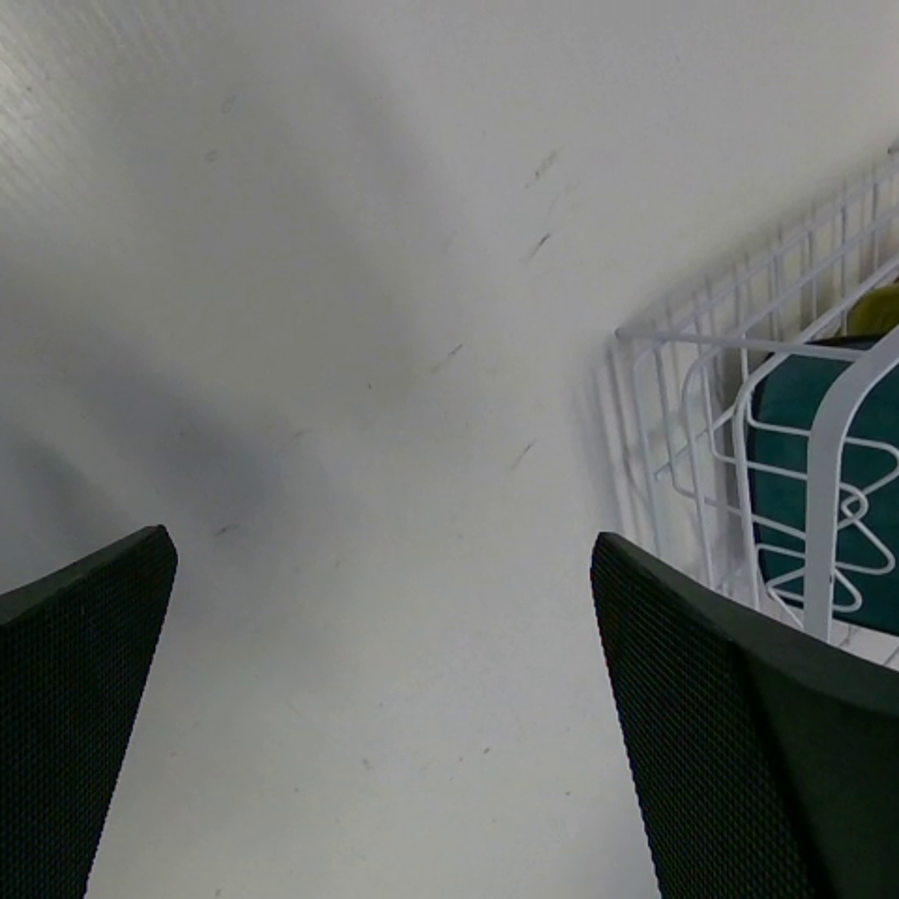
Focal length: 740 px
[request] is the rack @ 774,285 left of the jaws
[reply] no
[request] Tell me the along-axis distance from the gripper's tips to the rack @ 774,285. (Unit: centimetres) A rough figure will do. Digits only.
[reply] 23
